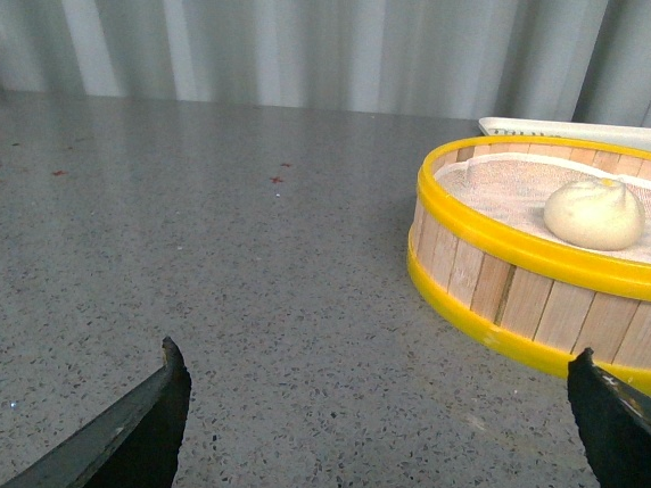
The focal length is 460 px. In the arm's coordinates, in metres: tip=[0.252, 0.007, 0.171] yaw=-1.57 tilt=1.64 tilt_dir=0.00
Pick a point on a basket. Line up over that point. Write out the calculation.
Basket: pixel (540, 302)
Going straight down, the gripper lands: below the picture
Error right in the picture ≈ 0.092 m
Error up in the picture ≈ 0.109 m
Picture right, in the arm's axes = (cos(yaw), sin(yaw)) = (cos(-1.57), sin(-1.57)) = (0.001, -1.000)
Picture up, in the arm's axes = (-sin(yaw), cos(yaw)) = (1.000, 0.001)
Move = error right * picture right + error up * picture up = 0.092 * (0.001, -1.000) + 0.109 * (1.000, 0.001) = (0.109, -0.092) m
Target = tip + move = (0.252, 0.007) + (0.109, -0.092) = (0.361, -0.085) m
Distance to move = sqrt(0.109^2 + (-0.092)^2) = 0.143 m
Lined up to begin with (within 0.02 m)? 0.143 >= 0.02, so no
